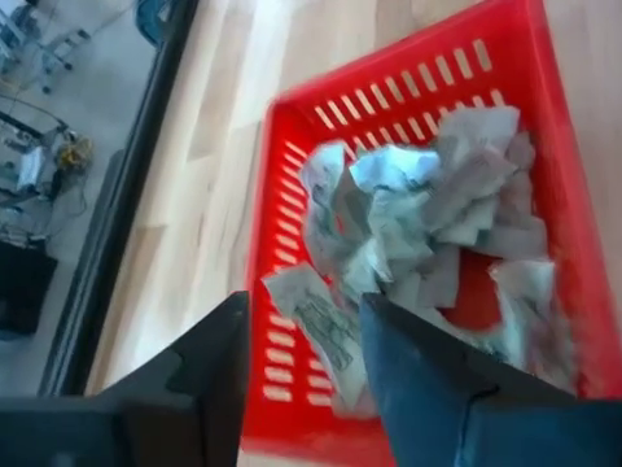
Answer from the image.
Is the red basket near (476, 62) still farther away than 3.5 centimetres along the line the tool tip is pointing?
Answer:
Yep.
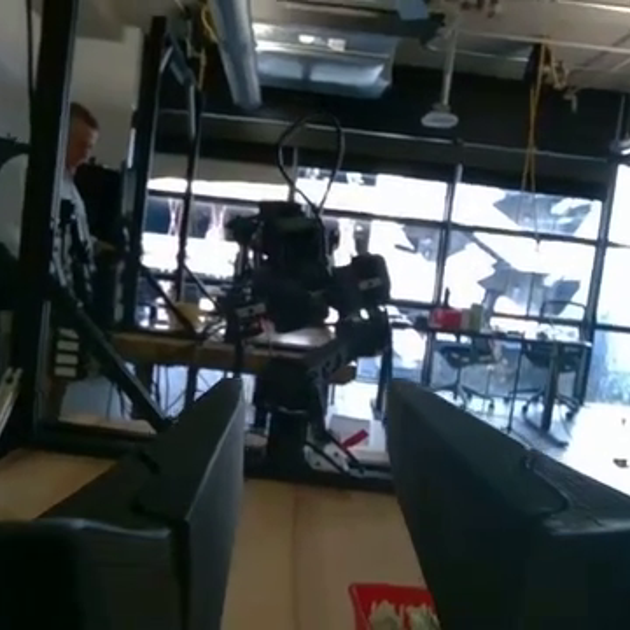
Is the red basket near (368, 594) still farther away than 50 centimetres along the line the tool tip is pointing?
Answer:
Nope.
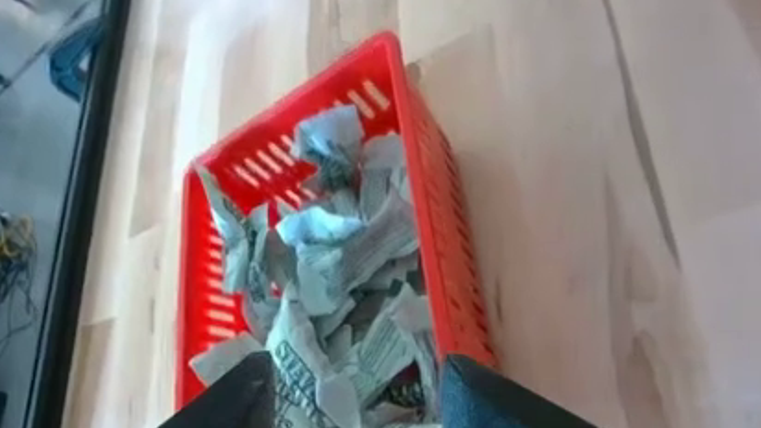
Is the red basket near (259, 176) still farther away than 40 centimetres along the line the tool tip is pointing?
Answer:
Nope.
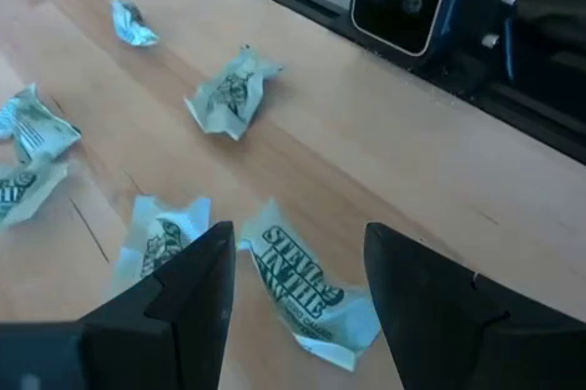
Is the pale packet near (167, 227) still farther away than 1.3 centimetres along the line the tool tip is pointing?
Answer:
Yep.
